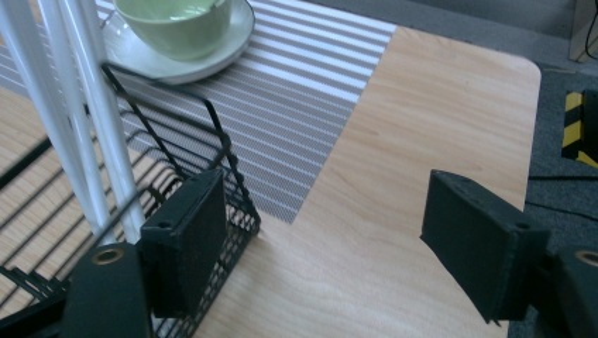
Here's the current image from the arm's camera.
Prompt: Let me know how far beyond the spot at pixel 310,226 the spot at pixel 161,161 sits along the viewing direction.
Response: about 39 mm

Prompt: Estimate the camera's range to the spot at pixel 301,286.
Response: about 230 mm

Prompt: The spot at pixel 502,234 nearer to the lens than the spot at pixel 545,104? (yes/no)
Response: yes

